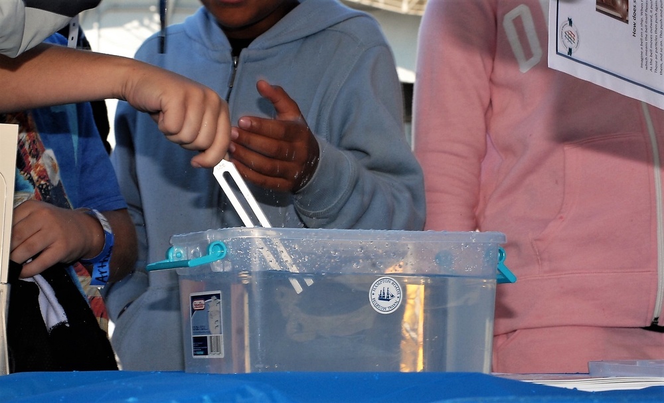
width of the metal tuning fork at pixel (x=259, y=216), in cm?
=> 2.3 cm
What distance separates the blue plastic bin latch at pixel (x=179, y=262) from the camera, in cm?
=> 110.1 cm
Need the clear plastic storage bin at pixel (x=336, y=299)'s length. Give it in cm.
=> 33.9 cm
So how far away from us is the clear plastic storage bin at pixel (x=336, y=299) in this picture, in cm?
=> 110.6 cm
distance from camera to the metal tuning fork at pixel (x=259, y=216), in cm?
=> 119.9 cm
